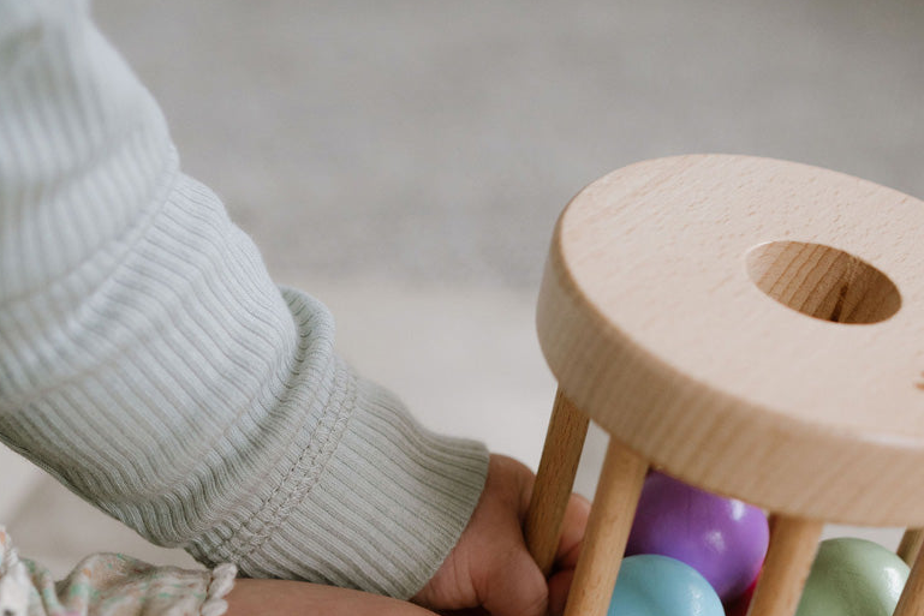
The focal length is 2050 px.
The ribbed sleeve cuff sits forty-four centimetres from the camera.
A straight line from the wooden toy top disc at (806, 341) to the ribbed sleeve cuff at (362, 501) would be eleven centimetres long.
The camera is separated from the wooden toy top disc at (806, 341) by thirty-eight centimetres.
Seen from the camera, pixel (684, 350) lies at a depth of thirty-seven centimetres.
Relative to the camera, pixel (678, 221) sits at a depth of forty-one centimetres.
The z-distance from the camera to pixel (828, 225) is forty-two centimetres.
